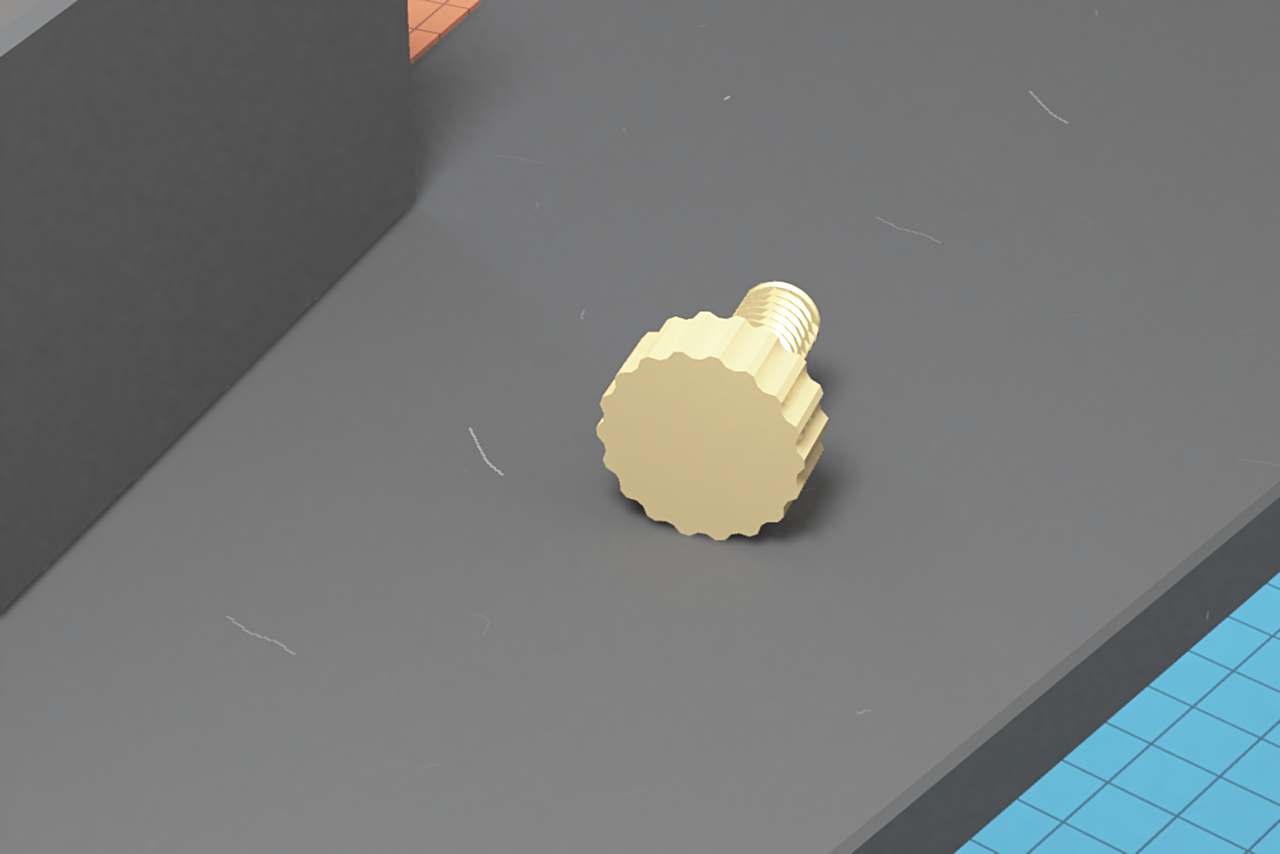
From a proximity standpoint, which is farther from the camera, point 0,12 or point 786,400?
point 0,12

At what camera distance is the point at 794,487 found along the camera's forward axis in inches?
25.95

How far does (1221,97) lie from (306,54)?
0.28m

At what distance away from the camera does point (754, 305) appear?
69.8 cm

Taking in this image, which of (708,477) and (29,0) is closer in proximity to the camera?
(708,477)

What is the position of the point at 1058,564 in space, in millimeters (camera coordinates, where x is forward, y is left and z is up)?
(667, -92, -30)

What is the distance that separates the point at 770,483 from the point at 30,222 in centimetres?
16.7

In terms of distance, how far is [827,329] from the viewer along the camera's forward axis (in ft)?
2.47

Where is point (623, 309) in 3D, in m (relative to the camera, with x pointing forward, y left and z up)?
(0.760, 0.004, 0.029)

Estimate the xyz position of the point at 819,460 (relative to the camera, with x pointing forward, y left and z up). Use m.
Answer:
(0.702, -0.042, -0.008)

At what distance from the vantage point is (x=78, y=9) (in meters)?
0.63

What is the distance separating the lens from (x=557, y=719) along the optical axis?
620 millimetres

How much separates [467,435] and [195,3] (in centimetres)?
11.9

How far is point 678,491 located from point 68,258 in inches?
5.58

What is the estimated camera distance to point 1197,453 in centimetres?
70.5

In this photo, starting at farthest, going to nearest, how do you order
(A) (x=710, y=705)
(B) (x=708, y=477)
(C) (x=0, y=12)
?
(C) (x=0, y=12) → (B) (x=708, y=477) → (A) (x=710, y=705)

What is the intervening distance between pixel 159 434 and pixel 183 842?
0.14 m

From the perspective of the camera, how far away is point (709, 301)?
763 millimetres

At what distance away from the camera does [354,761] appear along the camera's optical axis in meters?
0.61

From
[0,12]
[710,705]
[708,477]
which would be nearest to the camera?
[710,705]

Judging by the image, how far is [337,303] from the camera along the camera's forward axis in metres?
0.76

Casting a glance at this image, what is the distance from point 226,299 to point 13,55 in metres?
0.12

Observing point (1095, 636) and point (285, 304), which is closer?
point (1095, 636)
